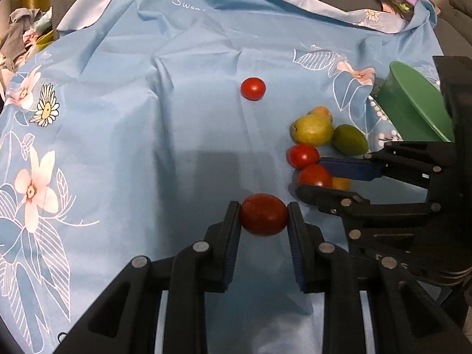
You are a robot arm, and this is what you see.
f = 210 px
The width across the red tomato near (262, 213) works out to 2.6 cm.
Of the red tomato near (262, 213) and the blue flowered cloth near (130, 137), the one farther from the camera is the blue flowered cloth.
The yellow-green fruit near (313, 129) has a depth from the camera of 20.1 cm.
